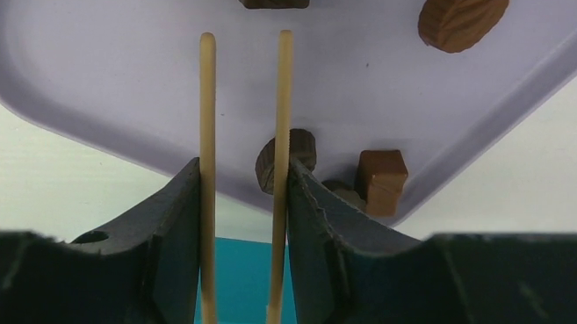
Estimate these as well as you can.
Q: Tell me the sideways distance I'd have to cover to line up with the chocolate seen at [465, 3].
A. 81 millimeters to the right
B. 81 millimeters to the left
A: A.
Q: The tray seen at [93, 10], left or right of the fingertips, and how much?
A. 58 millimeters to the right
B. 58 millimeters to the left
A: B.
Q: what's the forward distance to the tray from the fingertips along the tool axis
A. 88 millimeters
B. 62 millimeters
C. 31 millimeters
D. 43 millimeters
A: D.
Q: What advance is still needed to bring the fingertips level with the chocolate seen at [465, 3]?
A. 38 millimeters
B. 61 millimeters
A: A.
